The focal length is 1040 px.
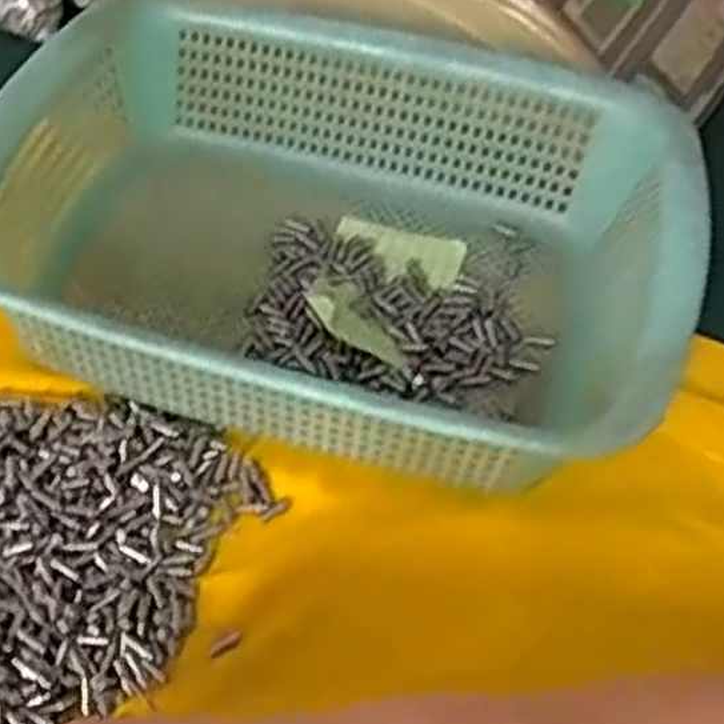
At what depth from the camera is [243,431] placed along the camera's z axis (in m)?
0.442

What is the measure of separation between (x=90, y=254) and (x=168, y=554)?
169mm

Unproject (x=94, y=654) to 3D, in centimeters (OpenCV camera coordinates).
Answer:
(-9.8, 10.7, 36.5)

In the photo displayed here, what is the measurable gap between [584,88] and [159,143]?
21.4 centimetres

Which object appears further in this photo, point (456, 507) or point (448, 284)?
point (448, 284)

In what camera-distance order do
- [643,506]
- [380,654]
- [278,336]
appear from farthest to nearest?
1. [278,336]
2. [643,506]
3. [380,654]

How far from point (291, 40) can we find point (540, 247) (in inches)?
6.26

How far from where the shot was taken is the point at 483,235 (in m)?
0.537

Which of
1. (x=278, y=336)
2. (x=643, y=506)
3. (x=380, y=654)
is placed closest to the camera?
(x=380, y=654)

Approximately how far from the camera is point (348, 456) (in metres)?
0.432

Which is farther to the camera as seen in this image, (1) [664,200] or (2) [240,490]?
(1) [664,200]

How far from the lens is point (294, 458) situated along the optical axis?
44.2cm

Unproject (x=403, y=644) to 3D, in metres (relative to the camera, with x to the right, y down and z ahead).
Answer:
(0.016, 0.111, 0.405)

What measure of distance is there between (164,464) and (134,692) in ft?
0.327

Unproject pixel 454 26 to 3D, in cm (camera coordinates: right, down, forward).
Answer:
(4.5, -17.2, 56.7)

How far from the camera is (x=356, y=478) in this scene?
43.5 centimetres

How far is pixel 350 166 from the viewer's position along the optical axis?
21.98 inches

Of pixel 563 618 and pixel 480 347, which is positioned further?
pixel 480 347

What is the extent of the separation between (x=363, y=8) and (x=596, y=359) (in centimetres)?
24.3

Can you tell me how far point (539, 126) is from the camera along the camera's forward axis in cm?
52.3

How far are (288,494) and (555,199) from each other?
212 mm

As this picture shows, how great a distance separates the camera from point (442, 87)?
0.525m

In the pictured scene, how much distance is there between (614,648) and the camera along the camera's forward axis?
1.341 feet
